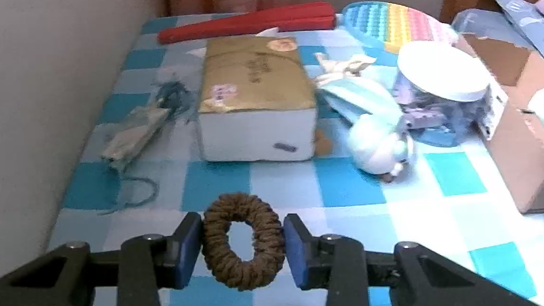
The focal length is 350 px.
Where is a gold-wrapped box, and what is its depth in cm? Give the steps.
Position in the image: (257, 99)
Opposite edges: (198, 95), (314, 95)
Apparent span = 314 - 198 = 116 px
True span ≈ 9.1 cm
Distance = focal length × true span / apparent span = 350 × 9.1 / 116 = 27.5 cm
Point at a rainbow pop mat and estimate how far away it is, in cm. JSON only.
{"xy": [394, 28], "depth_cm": 50.3}
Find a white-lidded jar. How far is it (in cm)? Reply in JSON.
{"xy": [442, 94], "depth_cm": 27.4}
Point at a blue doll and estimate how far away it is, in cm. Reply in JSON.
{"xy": [370, 122], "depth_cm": 27.2}
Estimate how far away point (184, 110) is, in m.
0.355
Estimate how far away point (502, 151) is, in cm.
26.9
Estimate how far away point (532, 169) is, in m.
0.220
